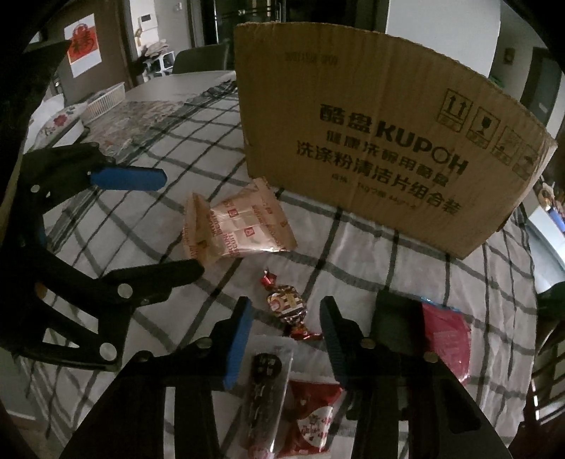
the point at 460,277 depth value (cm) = 15.2
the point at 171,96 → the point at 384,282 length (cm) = 63.7
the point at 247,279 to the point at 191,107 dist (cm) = 39.3
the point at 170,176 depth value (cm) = 22.2
